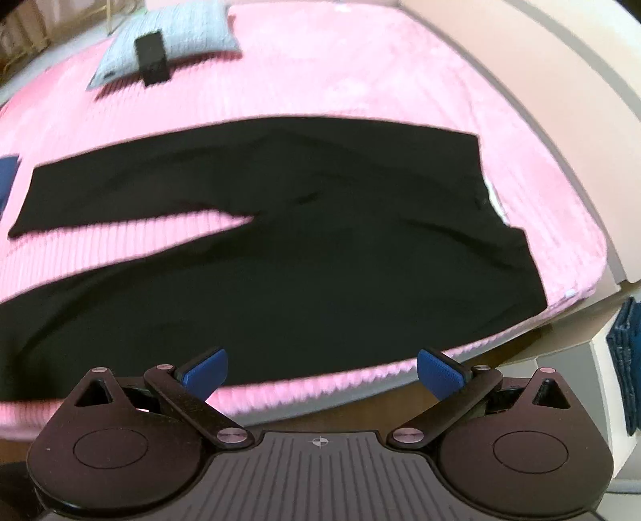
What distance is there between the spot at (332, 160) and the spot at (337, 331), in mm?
Somewhere around 274 mm.
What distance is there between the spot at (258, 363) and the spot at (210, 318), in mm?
Somewhere around 84 mm.
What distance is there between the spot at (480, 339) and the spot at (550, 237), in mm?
Somewhere around 308 mm.
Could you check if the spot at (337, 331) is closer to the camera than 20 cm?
No.
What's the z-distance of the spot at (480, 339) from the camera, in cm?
It's 37.9 cm away.
